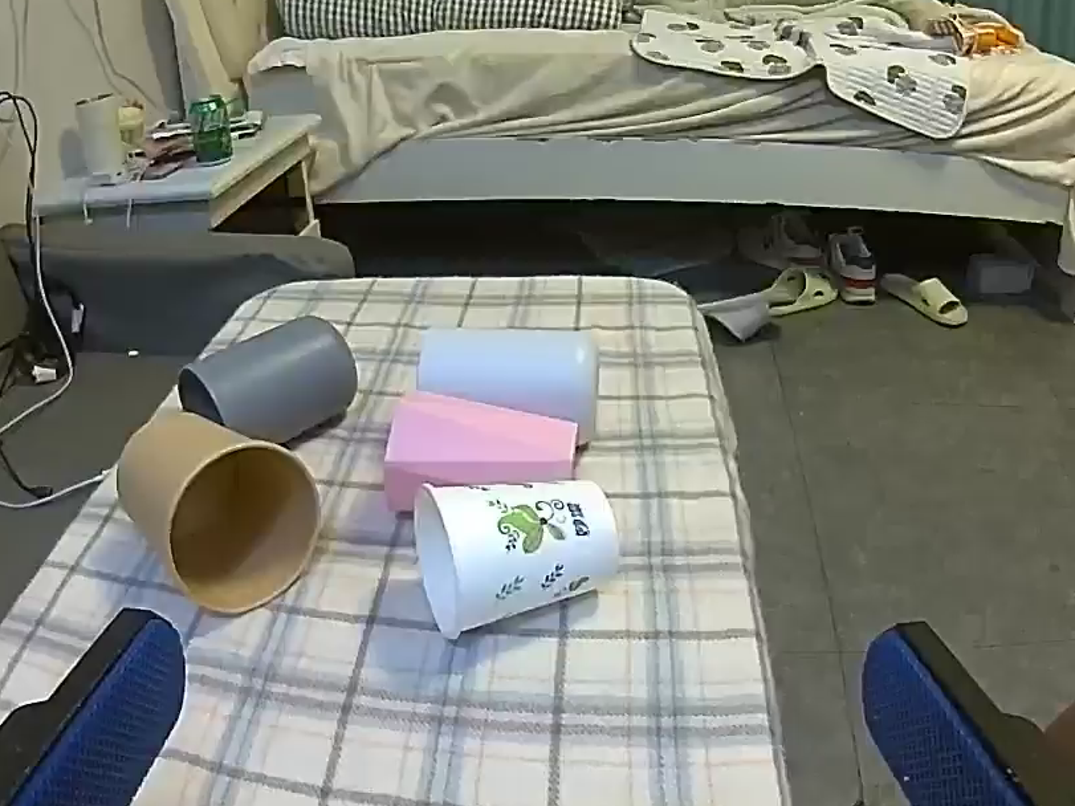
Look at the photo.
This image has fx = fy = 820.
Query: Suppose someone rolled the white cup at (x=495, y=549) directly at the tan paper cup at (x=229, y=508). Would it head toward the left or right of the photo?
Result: left
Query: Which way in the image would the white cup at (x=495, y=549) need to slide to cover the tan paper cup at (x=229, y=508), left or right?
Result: left
